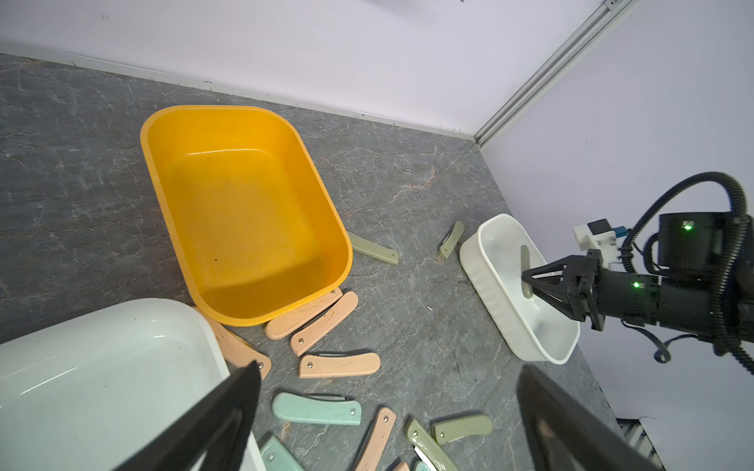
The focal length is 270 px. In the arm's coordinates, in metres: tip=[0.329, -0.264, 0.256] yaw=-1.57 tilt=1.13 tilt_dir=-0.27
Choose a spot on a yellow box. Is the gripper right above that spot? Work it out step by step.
Yellow box: at (244, 195)
Where the gripper would land: (268, 406)
Error right in the image ≈ -0.080 m
Error up in the image ≈ 0.223 m
Image right, in the arm's axes = (cos(yaw), sin(yaw)) = (cos(-1.57), sin(-1.57)) = (0.001, -1.000)
Image up, in the arm's axes = (-sin(yaw), cos(yaw)) = (1.000, 0.001)
Move = error right × image right + error up × image up = -0.080 × (0.001, -1.000) + 0.223 × (1.000, 0.001) = (0.223, 0.080) m
Target = tip + move = (0.329, -0.264) + (0.223, 0.080) = (0.552, -0.184) m
Length of the move = √(0.223² + 0.080²) = 0.237 m
Lined up (within 0.02 m)? 0.237 ≥ 0.02, so no
